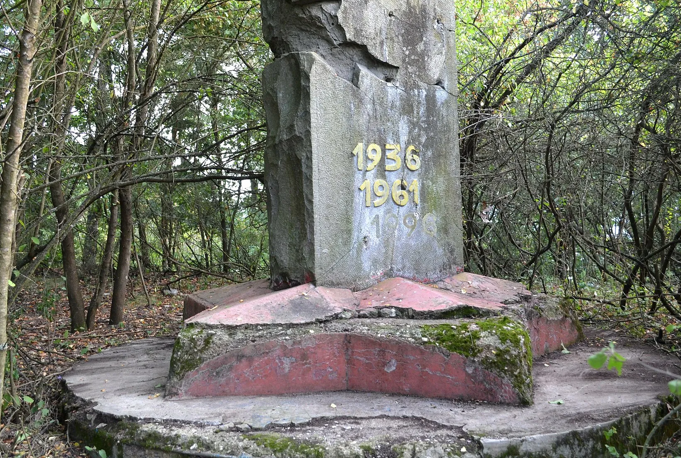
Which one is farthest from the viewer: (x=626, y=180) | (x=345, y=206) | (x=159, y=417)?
(x=626, y=180)

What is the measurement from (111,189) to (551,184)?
3735 millimetres

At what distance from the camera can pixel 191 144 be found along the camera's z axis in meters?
5.64

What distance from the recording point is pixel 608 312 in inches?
210

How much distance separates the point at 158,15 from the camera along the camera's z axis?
6111mm

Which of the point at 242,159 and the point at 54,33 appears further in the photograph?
the point at 242,159

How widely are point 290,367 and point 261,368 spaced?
6.0 inches

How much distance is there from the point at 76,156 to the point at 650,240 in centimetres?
438

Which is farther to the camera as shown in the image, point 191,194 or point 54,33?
point 191,194

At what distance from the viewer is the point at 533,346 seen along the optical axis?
3859 millimetres

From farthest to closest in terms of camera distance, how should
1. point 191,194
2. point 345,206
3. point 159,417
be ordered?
point 191,194 > point 345,206 > point 159,417

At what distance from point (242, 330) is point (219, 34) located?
4750 millimetres

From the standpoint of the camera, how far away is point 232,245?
9.38m

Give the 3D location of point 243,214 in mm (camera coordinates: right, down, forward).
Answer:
(-1427, -221, 9415)

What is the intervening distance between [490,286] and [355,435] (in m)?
1.74

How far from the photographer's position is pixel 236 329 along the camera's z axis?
343 cm

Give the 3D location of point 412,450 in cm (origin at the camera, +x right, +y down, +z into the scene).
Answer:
(30, 91, 265)

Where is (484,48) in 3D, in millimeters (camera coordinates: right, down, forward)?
(1741, -2172, 7669)

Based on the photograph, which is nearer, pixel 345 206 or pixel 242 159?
pixel 345 206

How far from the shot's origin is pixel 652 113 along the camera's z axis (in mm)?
4822

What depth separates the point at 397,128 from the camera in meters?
4.03

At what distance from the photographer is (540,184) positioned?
553 centimetres

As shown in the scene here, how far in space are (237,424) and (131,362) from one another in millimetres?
1642
